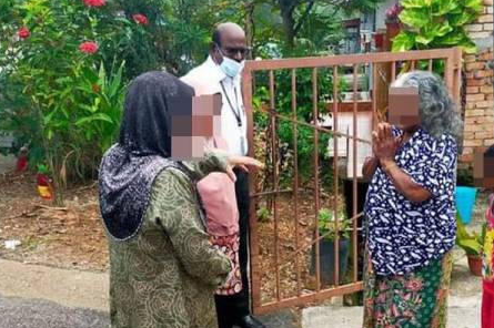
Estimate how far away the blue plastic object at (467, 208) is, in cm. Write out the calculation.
Endpoints: (467, 186), (464, 224)
Real size ≈ 34.6 cm
Size in pixels = √((467 − 464)² + (224 − 186)²) = 38 px
Focal length ≈ 650 px
Distance = focal length × real size / size in pixels = 650 × 34.6 / 38 = 591.8 cm
